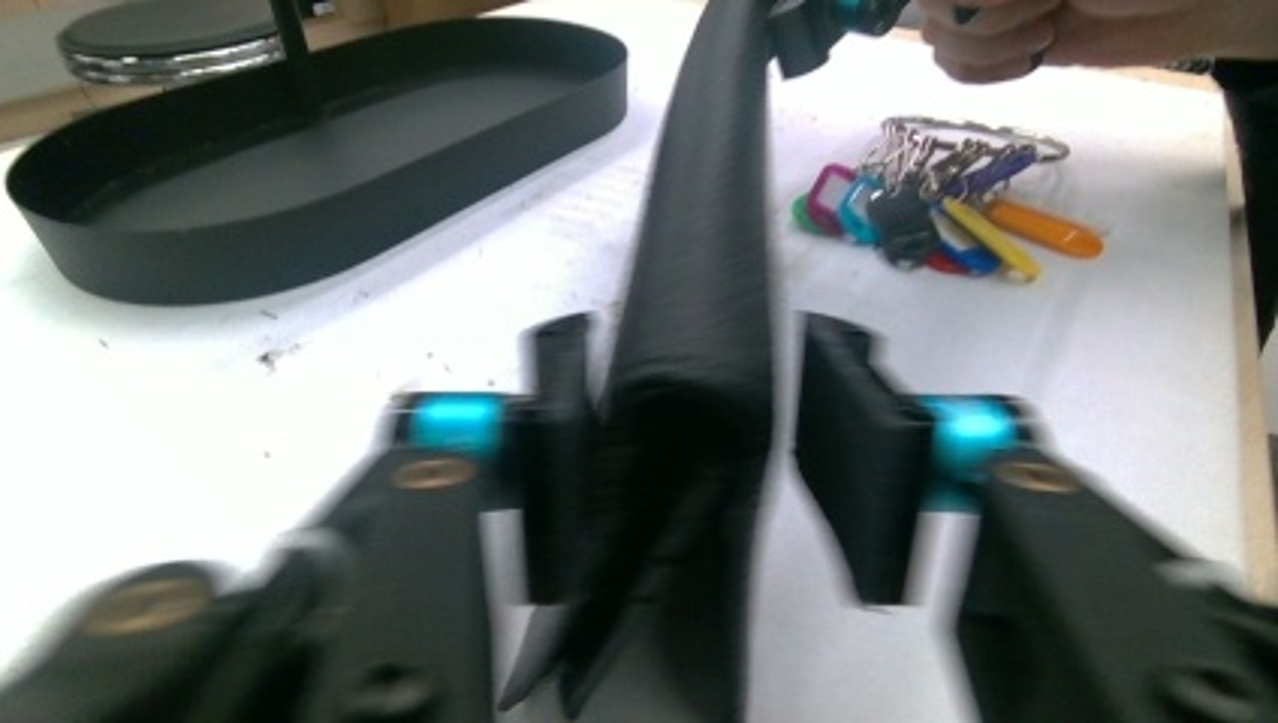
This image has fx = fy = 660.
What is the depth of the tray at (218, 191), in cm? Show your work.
Actual size ≈ 25.5 cm
Edges: (40, 240), (625, 83)
Size in pixels = √((625 - 40)² + (240 - 83)²) = 606 px
Distance = focal length × actual size / size in pixels = 660 × 25.5 / 606 = 27.8 cm
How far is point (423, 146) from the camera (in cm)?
33.7
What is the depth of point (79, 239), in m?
0.217
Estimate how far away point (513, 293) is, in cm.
23.8
